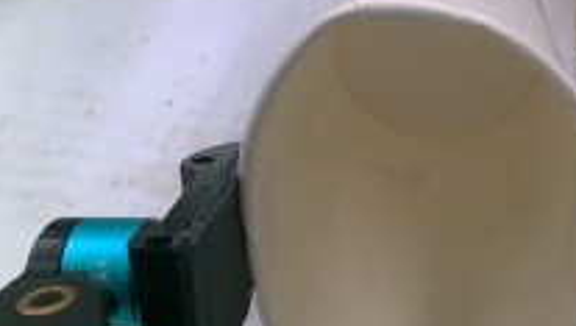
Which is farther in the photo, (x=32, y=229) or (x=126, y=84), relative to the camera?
(x=126, y=84)

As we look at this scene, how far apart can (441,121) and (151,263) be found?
0.09 metres

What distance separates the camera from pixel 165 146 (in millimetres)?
277

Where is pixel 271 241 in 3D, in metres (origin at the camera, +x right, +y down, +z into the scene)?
(-0.002, 0.013, 0.100)

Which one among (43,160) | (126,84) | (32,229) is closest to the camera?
(32,229)

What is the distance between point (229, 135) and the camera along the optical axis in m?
0.28

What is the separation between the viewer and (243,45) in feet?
1.03

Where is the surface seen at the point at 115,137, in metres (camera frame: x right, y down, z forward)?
(-0.076, -0.011, 0.280)

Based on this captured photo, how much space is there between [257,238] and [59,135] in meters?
0.21

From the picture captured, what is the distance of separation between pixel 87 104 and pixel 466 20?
24.1 centimetres

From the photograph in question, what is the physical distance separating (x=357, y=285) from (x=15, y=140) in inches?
8.39

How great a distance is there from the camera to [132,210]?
0.845ft

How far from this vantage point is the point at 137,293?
0.08 metres

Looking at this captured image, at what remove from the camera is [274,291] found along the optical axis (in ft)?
0.33

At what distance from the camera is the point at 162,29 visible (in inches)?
12.67

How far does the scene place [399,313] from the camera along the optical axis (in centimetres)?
11.2
